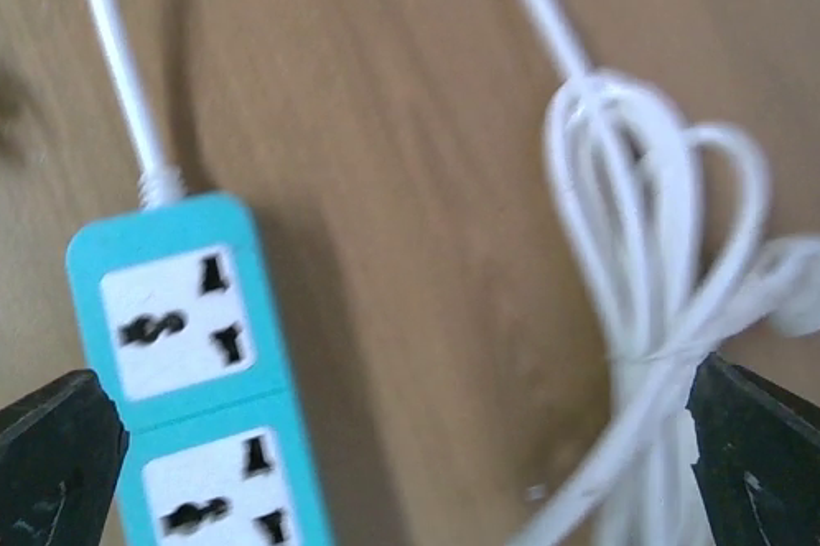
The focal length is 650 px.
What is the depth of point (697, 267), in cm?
20.3
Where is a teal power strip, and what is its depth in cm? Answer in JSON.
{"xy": [219, 485], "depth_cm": 16.4}
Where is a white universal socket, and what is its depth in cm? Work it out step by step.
Position in the image: (175, 311)
Edges: (113, 338), (244, 305)
Span in the image = sqrt((244 - 113)**2 + (338 - 305)**2) = 135 px
Physical span ~ 3.4 cm
Depth = focal length * physical span / span in the image = 650 * 3.4 / 135 = 16.4 cm
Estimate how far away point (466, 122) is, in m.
0.219
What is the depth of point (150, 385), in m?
0.165
